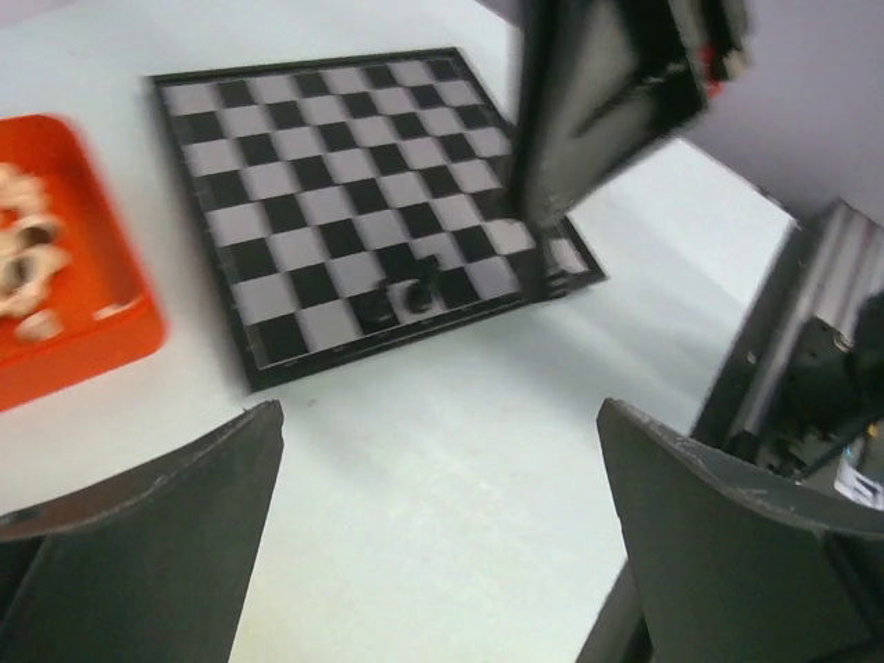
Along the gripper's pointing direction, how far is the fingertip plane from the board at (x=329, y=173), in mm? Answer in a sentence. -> The gripper's remaining advance to be level with the board at (x=329, y=173) is 321 millimeters.
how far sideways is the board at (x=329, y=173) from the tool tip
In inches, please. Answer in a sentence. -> The TCP must translate sideways to align with the board at (x=329, y=173), by 3.9 inches left.
